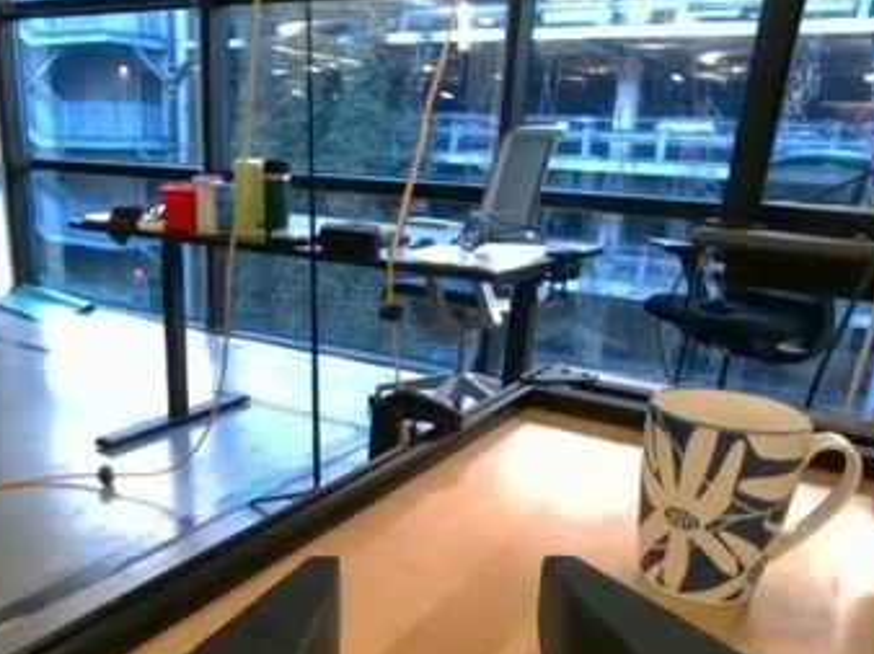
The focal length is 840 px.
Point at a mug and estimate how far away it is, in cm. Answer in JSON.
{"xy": [733, 443], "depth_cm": 43.5}
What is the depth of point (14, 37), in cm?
425.0
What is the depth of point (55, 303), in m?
4.573
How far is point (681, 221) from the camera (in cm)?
305.8
